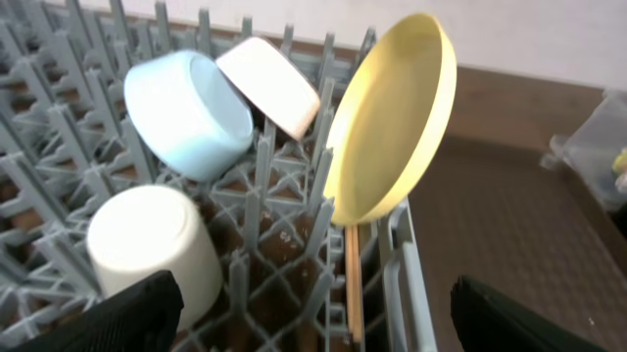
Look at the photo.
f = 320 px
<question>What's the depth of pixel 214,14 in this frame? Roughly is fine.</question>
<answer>21 inches</answer>
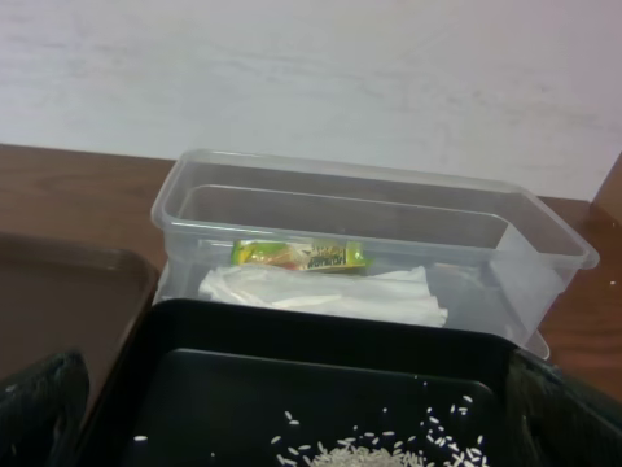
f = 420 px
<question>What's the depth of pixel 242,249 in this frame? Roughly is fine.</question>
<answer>14 inches</answer>
